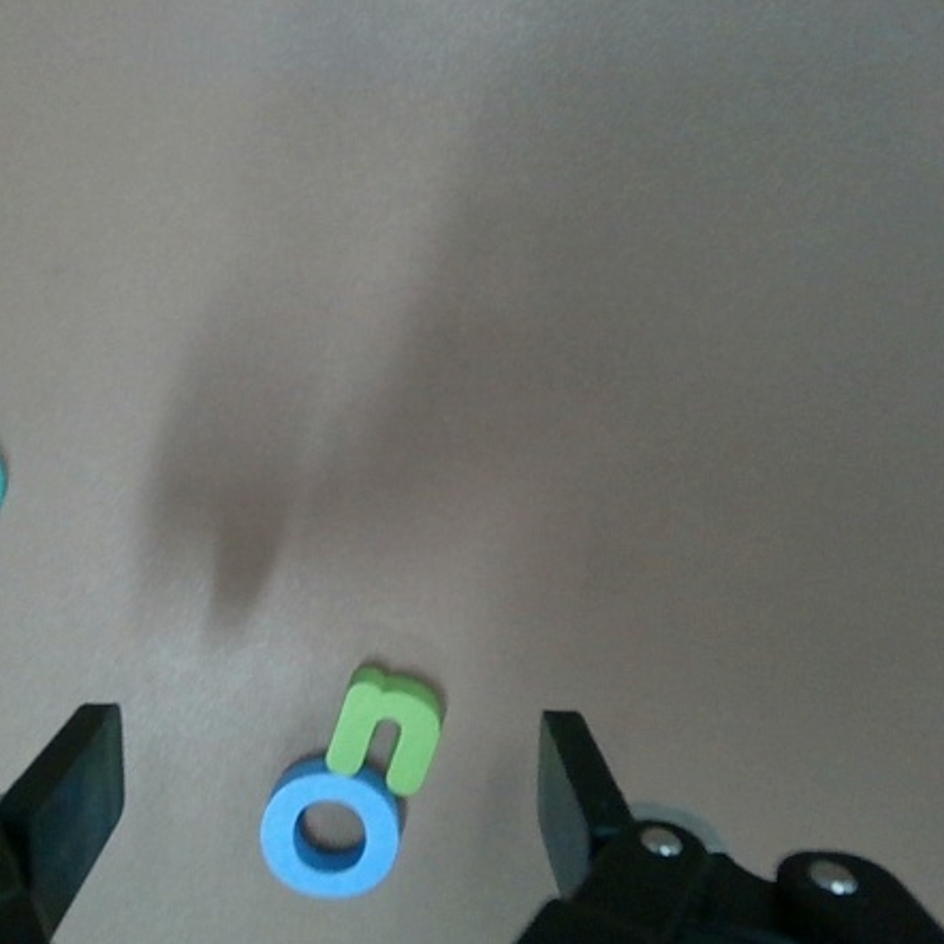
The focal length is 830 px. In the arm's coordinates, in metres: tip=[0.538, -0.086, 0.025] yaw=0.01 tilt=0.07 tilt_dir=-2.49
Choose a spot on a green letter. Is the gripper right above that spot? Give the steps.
Green letter: at (379, 695)
Where the gripper would land: (343, 706)
Gap right in the image ≈ 0.008 m
Gap up in the image ≈ 0.003 m
Image right, in the arm's axes = (cos(yaw), sin(yaw)) = (cos(0.01), sin(0.01)) = (1.000, 0.010)
Image up, in the arm's axes = (-sin(yaw), cos(yaw)) = (-0.010, 1.000)
Move = gap right * image right + gap up * image up = 0.008 * (1.000, 0.010) + 0.003 * (-0.010, 1.000) = (0.008, 0.003) m
Target = tip + move = (0.538, -0.086) + (0.008, 0.003) = (0.546, -0.083) m
Distance to move = sqrt(0.008^2 + 0.003^2) = 0.009 m
Lined up (within 0.02 m)? 0.009 < 0.02, so yes
